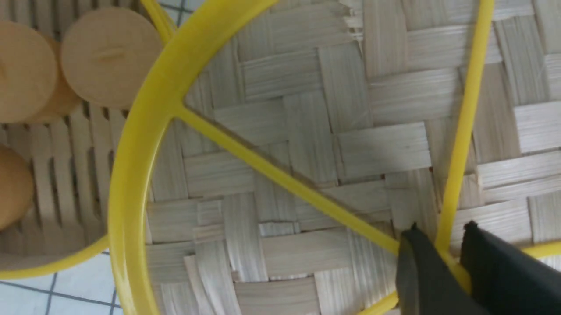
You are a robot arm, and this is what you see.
(1) How far does the surface at (x=410, y=93) lie from the point of view of this shot in millimetres? Just the number.
Solution: 141
(2) How far does the surface at (x=69, y=301) lie from the point of view of this shot in millimetres? Just the number.
Solution: 317
(3) How far does the surface at (x=324, y=124) lie from the point of view of this shot in millimetres? Just the number.
Solution: 145
(4) How far does the surface at (x=438, y=209) lie from the point of view of this shot in millimetres? Just the number.
Solution: 138
(5) How far does the surface at (x=106, y=162) lie from the point of view of this shot in millimetres? Just the number.
Solution: 289
(6) How far does the surface at (x=502, y=170) lie from the point of view of this shot in millimetres? Just the number.
Solution: 139
(7) Find the depth of the surface at (x=334, y=104). I need it in millimetres. Just the number.
Solution: 145
